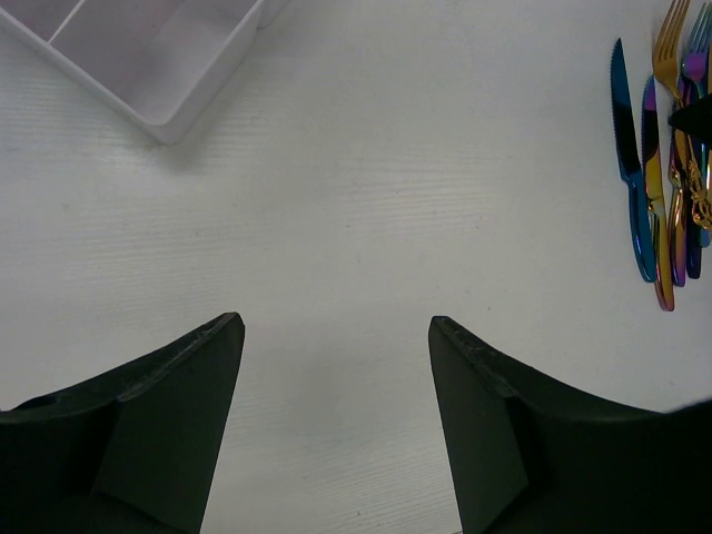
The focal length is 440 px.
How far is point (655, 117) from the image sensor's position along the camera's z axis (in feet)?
1.24

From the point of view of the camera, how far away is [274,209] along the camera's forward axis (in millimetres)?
293

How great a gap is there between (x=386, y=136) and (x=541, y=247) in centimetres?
16.1

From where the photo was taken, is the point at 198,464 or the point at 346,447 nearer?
the point at 198,464

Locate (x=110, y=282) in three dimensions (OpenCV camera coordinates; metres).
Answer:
(-0.150, 0.005, 0.269)

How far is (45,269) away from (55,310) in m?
0.03

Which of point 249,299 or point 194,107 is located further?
point 249,299

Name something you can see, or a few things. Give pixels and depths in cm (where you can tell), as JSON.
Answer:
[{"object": "white box", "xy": [167, 106]}, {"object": "bench", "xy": [356, 166], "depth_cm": 30.7}]

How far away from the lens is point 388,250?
0.32 metres

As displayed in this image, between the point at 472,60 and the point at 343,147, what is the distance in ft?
0.40

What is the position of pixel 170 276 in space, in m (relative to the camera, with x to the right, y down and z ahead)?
(-0.116, 0.002, 0.279)

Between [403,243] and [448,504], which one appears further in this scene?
[448,504]

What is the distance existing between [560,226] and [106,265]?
34.3 centimetres

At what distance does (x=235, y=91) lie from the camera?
0.911 ft

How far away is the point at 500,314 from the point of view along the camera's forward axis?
356 millimetres

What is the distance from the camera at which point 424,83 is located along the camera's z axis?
315 mm

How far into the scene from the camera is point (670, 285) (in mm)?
404

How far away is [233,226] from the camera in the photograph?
287mm
